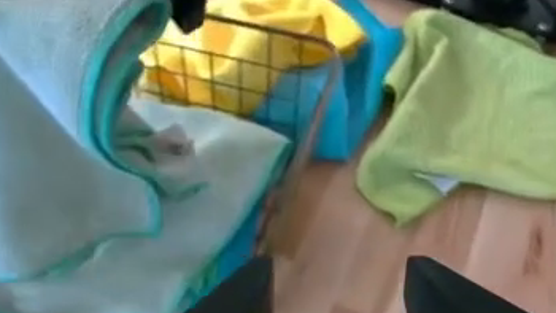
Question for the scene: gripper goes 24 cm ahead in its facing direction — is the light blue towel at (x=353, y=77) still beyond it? yes
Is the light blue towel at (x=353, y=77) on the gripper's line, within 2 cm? no
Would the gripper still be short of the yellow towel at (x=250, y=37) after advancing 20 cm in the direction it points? yes
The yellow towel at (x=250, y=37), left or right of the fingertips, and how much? 5.8 cm left
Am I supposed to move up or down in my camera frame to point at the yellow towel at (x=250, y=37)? up
